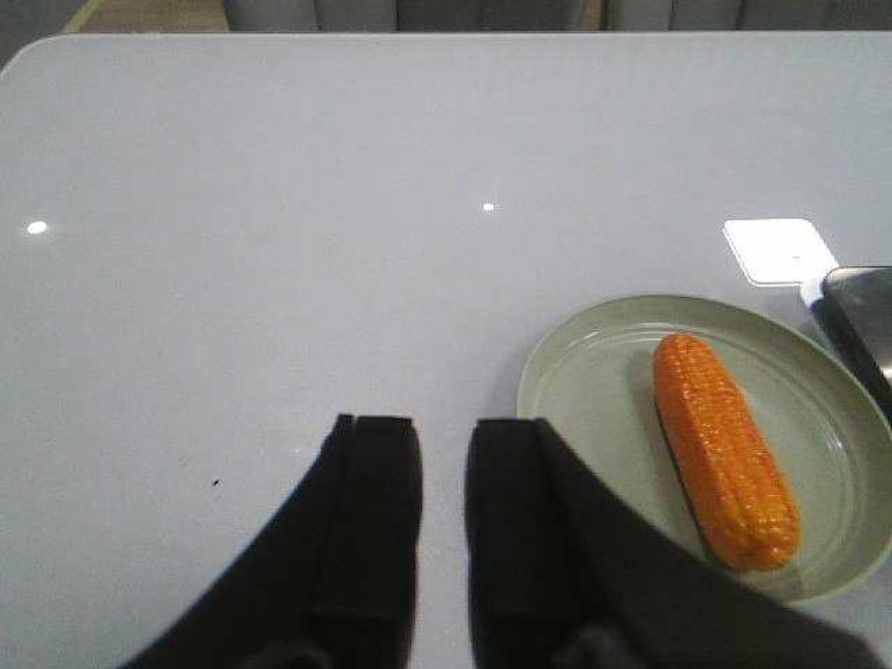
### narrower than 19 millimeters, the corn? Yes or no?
No.

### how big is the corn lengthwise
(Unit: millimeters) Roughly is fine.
131

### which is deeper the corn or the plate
plate

